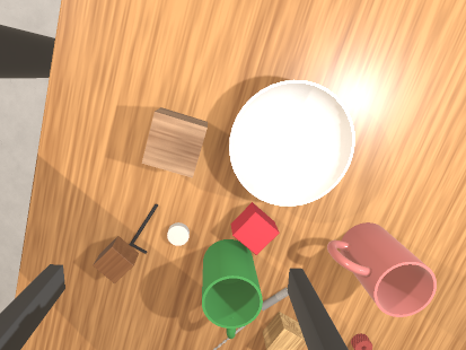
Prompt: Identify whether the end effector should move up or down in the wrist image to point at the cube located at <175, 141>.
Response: up

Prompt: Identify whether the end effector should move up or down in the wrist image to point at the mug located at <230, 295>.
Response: down

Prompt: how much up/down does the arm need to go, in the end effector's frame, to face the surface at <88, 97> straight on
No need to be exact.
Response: 55 millimetres up

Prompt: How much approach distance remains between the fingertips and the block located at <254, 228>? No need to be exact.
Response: ~285 millimetres

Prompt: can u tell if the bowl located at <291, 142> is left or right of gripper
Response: right

